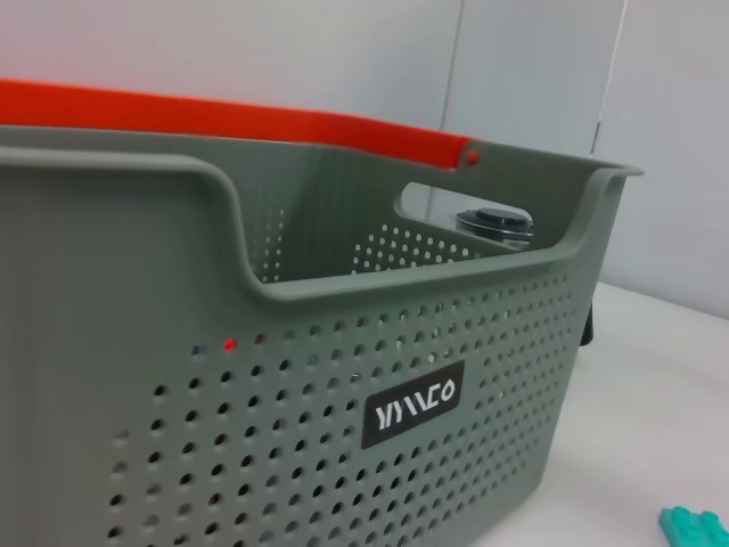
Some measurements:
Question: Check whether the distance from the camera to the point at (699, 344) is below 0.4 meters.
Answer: no

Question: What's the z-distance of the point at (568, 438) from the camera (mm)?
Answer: approximately 484 millimeters

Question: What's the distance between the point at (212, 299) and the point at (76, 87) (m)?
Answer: approximately 0.263 meters

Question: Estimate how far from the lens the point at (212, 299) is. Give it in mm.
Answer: approximately 187 millimeters

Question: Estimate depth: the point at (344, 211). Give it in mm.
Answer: approximately 517 millimeters

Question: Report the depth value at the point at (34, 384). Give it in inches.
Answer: approximately 6.4 inches

